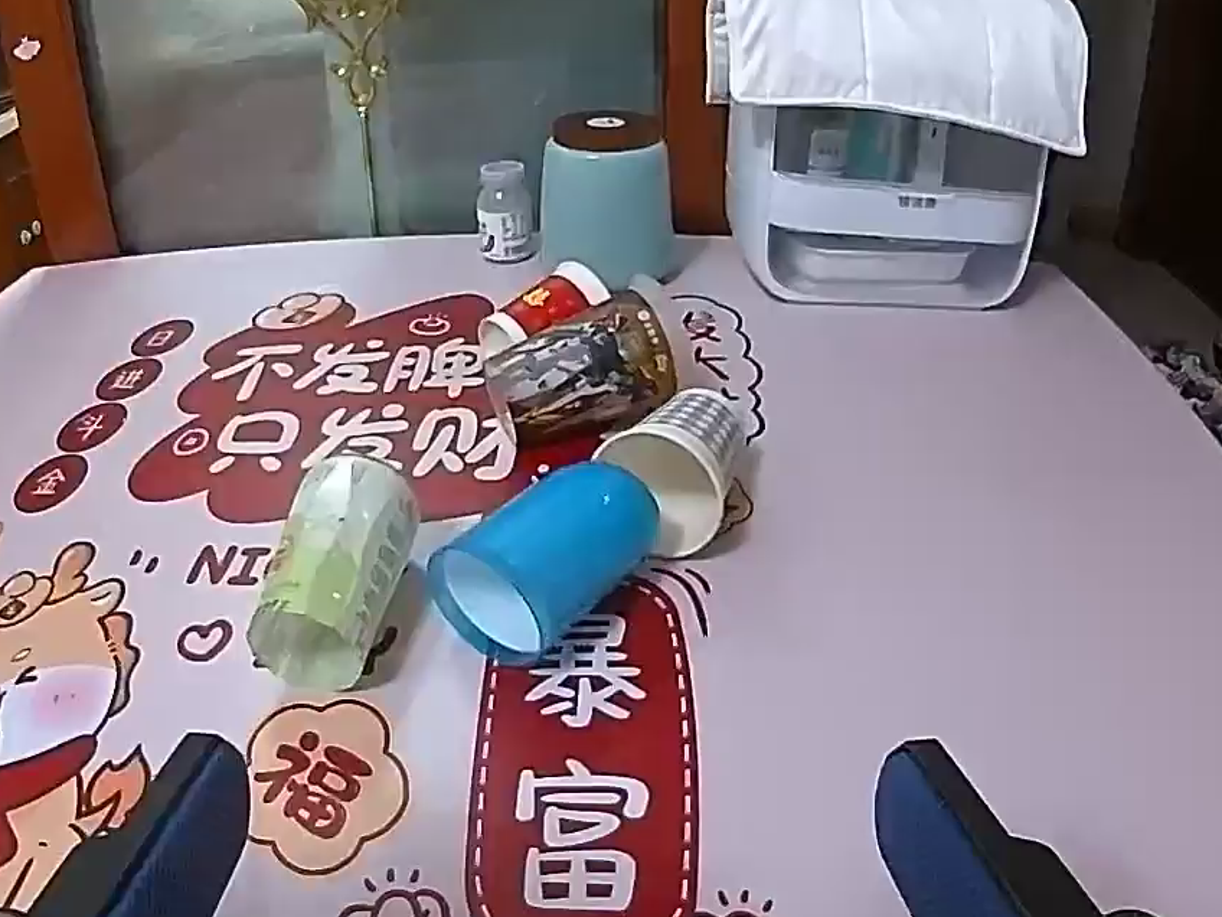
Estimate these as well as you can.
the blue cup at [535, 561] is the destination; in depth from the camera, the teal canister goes closer
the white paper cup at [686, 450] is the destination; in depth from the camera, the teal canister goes closer
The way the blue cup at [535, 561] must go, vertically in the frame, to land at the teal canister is up.
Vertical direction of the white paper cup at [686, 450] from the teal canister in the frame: down
